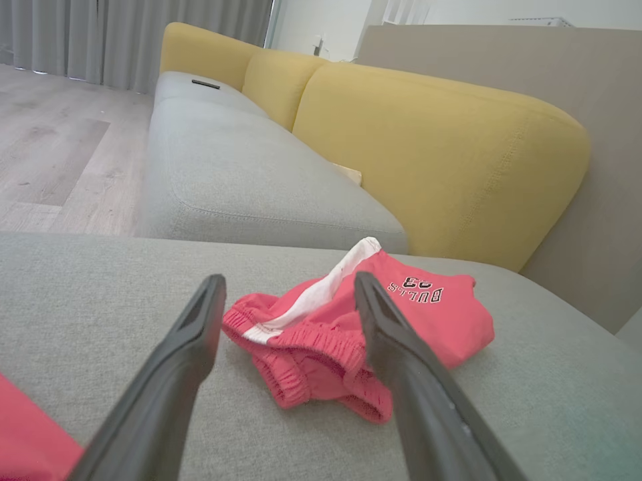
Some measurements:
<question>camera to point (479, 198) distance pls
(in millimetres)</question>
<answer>Looks like 728 millimetres.</answer>
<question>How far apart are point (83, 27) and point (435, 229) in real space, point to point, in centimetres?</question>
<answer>Around 348.7 centimetres.</answer>
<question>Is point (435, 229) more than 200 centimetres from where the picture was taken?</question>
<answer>No</answer>
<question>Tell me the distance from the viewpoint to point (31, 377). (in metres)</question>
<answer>It's 0.165 metres away.</answer>
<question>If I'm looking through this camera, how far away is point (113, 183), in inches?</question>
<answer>It's roughly 48.0 inches from the lens.</answer>
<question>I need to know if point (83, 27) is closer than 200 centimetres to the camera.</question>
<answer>No</answer>
